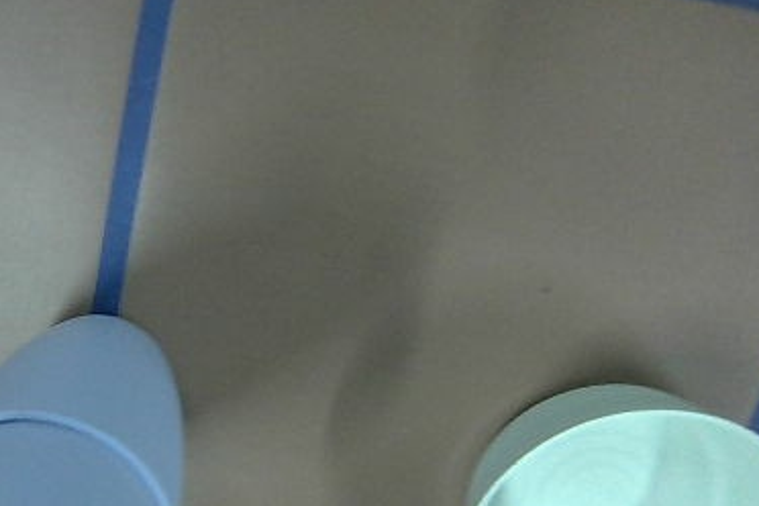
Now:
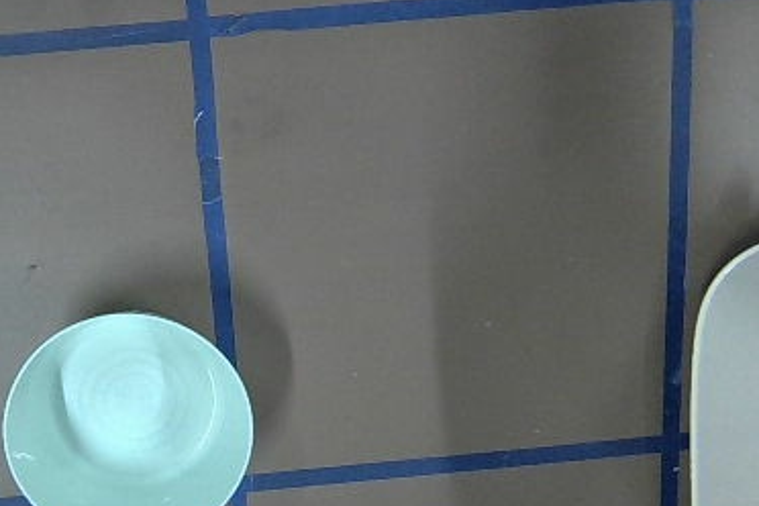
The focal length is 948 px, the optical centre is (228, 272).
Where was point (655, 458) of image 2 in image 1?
out of view
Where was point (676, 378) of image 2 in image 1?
out of view
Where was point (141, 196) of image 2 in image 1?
[734, 240]
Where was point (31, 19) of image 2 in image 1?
out of view
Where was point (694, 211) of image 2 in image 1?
out of view
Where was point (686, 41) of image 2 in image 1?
out of view
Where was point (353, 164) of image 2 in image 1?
out of view
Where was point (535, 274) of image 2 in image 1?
out of view
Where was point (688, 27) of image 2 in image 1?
out of view
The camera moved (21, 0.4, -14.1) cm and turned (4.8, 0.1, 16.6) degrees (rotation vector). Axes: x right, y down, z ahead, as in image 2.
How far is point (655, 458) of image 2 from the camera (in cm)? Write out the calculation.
Match in image 1: out of view, so can't triangulate
Estimated depth ≈ 51.4 cm
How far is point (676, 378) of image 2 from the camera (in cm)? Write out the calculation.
Match in image 1: out of view, so can't triangulate
Estimated depth ≈ 50.4 cm
